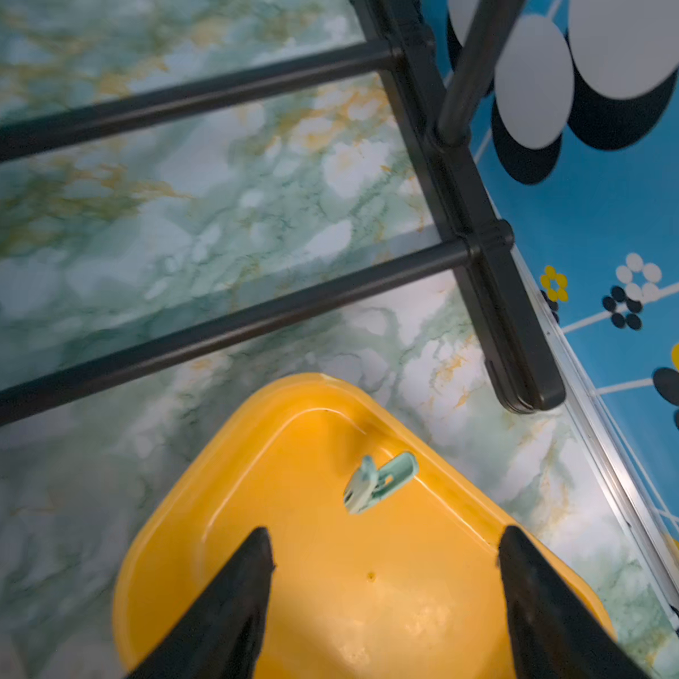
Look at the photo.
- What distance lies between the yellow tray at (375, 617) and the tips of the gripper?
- 19 centimetres.
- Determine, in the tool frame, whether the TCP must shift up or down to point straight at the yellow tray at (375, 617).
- Down.
